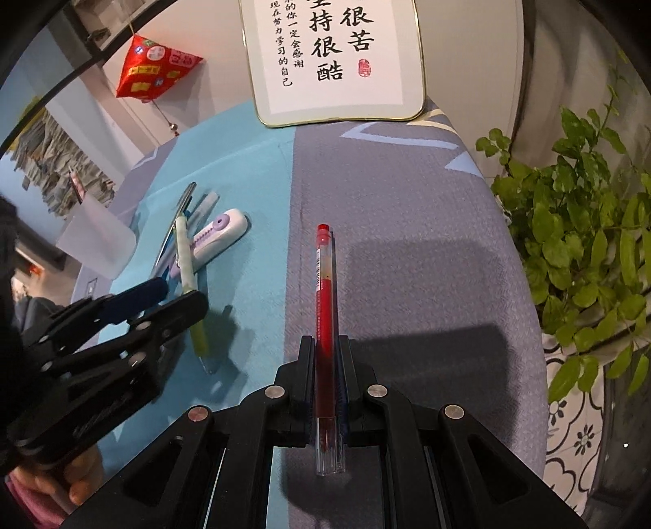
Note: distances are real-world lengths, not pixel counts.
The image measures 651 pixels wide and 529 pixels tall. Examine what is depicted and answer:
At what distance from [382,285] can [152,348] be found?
12.5 cm

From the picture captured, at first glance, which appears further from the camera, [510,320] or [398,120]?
[398,120]

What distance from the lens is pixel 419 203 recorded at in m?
0.16

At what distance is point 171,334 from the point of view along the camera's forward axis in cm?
11.1

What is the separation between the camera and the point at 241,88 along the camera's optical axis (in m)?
0.47

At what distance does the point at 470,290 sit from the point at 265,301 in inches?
4.94

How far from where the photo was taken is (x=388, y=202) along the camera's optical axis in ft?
0.54

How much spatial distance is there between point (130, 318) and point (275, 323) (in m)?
0.11

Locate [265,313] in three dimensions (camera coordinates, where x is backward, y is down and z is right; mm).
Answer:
(-155, 23, -37)

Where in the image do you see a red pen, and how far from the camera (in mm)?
[324,285], 141 mm

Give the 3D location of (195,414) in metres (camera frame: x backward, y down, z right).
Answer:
(-0.064, 0.043, -0.040)

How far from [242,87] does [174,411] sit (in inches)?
25.94

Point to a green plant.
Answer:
[582, 244]

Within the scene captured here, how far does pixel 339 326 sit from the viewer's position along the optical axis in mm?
138

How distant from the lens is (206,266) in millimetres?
189

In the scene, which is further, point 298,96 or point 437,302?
point 298,96

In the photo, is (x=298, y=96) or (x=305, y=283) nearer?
(x=305, y=283)

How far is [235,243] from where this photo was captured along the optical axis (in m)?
0.19

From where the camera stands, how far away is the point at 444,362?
112 millimetres
